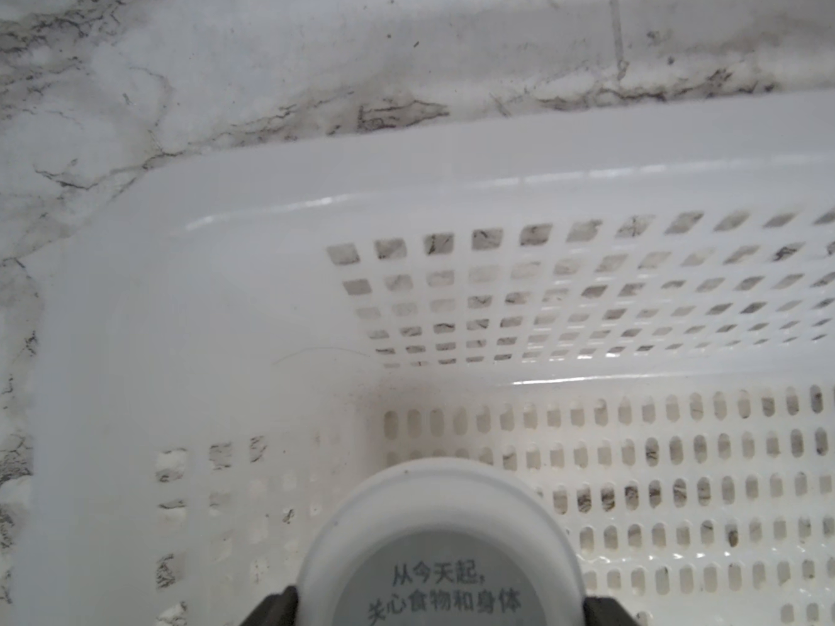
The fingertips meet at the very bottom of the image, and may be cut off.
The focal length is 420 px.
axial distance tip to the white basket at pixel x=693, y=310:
6.0 cm
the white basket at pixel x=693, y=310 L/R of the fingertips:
Right
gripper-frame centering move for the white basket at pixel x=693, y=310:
7.7 cm to the right, 4.7 cm up
